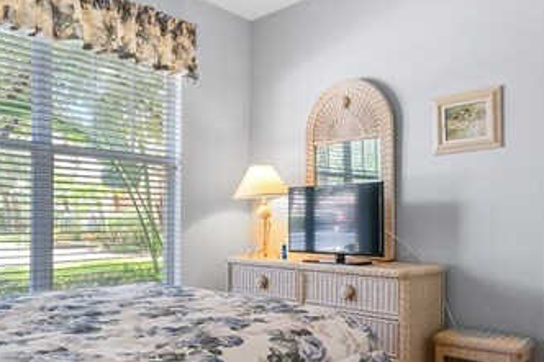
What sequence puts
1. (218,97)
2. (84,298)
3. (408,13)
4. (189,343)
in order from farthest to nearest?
(218,97) > (408,13) > (84,298) > (189,343)

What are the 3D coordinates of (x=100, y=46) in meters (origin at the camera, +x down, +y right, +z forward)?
(-0.80, -1.04, 3.07)

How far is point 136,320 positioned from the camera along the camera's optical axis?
1.44 metres

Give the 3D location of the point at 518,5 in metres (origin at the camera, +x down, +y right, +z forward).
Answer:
(-0.95, 1.36, 2.77)

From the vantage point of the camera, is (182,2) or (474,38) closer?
(474,38)

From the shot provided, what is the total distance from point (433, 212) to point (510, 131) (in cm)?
63

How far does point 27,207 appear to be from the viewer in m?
2.78

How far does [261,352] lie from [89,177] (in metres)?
2.24

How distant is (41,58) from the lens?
290cm

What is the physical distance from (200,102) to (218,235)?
3.33 feet

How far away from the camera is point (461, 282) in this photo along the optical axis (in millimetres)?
2859

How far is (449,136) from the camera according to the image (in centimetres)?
296

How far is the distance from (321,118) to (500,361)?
1.99 meters

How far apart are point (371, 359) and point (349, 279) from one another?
1327 millimetres

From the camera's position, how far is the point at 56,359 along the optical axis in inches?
40.4

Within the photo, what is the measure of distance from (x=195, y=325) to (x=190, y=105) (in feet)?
8.38

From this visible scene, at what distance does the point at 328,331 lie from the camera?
1.41m

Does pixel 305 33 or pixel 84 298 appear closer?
pixel 84 298

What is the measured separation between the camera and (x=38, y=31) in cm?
280

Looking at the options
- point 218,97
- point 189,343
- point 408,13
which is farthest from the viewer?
point 218,97

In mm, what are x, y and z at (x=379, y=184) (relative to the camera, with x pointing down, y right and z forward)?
(29, 633, 2868)

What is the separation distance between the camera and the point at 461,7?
9.89 ft
